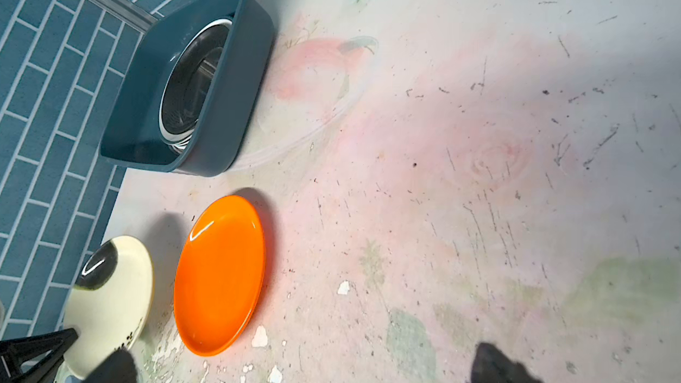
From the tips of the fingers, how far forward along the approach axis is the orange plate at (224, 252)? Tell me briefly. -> 25.3 centimeters from the fingertips.
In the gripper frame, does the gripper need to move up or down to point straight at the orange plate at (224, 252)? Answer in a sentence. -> It's down.
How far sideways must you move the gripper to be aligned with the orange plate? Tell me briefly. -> Just about 7.5 centimeters to the left.
